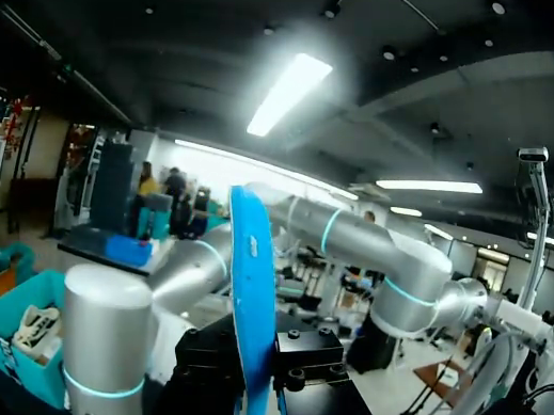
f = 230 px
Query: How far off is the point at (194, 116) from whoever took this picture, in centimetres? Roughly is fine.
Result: 474 cm
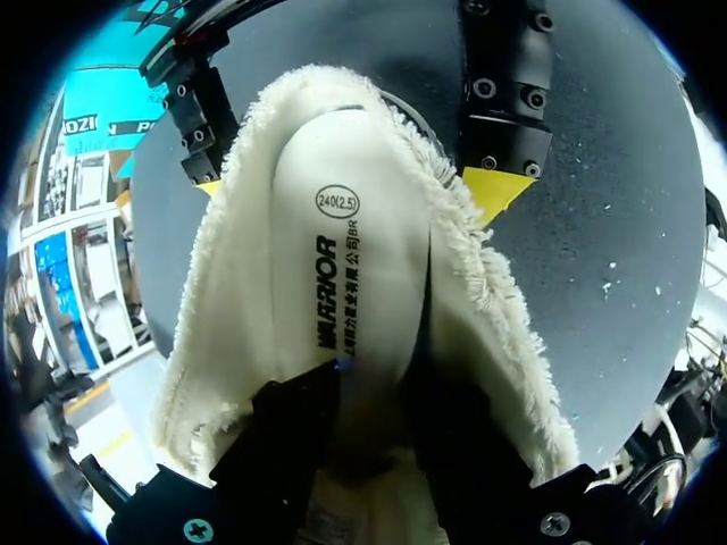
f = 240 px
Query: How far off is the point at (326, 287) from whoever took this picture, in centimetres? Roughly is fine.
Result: 10 cm
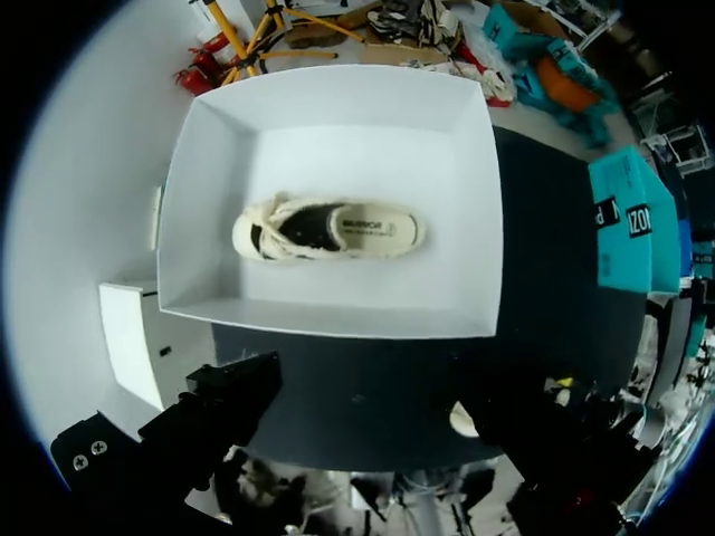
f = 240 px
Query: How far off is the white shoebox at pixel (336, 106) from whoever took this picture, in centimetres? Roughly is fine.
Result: 28 cm
